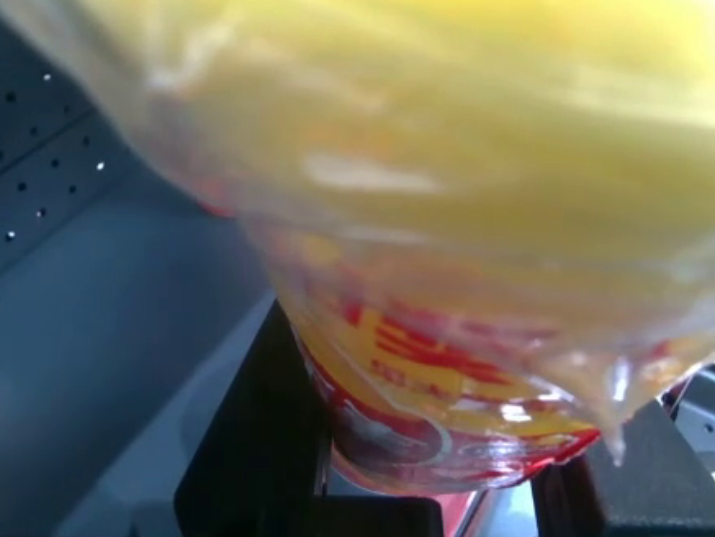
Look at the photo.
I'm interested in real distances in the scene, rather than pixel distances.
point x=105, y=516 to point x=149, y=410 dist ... 5.3 centimetres
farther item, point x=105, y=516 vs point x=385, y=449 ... Point x=105, y=516
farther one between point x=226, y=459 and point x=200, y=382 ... Point x=200, y=382
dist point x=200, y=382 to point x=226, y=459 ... 23.5 centimetres
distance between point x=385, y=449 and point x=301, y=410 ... 1.3 centimetres
